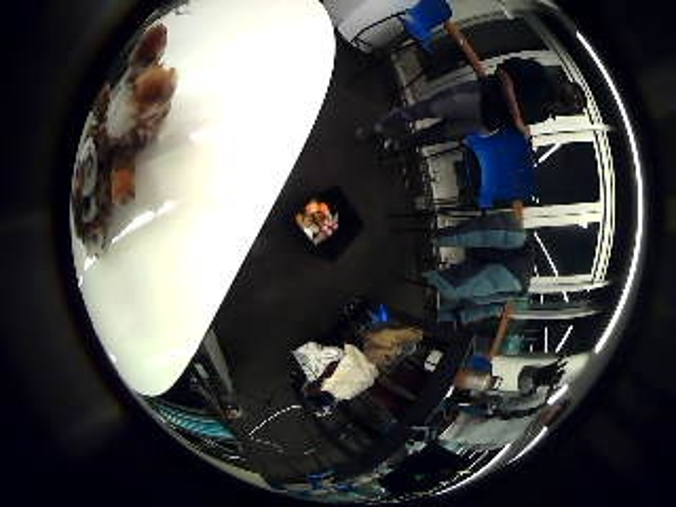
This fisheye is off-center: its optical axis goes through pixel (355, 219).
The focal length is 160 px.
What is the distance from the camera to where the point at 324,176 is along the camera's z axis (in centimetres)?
103.5

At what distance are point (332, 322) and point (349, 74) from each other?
2279 millimetres

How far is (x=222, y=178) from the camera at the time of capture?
0.10m

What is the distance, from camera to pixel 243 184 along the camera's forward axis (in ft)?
0.38

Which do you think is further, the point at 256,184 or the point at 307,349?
the point at 307,349

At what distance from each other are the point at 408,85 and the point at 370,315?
1966mm

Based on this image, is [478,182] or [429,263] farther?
[429,263]

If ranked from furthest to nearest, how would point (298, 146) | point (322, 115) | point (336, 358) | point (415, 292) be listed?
1. point (415, 292)
2. point (322, 115)
3. point (336, 358)
4. point (298, 146)

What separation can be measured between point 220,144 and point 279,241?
0.78 meters

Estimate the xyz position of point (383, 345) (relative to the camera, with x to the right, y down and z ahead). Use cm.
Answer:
(12.8, 63.0, 61.2)

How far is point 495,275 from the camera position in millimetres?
658

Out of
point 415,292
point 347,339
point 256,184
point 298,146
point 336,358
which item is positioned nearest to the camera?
point 256,184

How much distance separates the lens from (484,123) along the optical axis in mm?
710

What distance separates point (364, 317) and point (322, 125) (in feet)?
4.51

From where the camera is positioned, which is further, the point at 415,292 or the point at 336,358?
the point at 415,292

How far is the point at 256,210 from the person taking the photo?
0.12 metres

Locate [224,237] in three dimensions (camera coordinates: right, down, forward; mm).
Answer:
(-108, 18, 103)

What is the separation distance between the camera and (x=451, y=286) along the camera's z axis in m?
0.75

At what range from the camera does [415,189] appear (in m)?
1.81

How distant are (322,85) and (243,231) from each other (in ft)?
0.66

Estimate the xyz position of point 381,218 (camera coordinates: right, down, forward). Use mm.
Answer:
(212, 29, 1352)

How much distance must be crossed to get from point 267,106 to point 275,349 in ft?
3.66

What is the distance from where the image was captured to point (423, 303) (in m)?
1.77
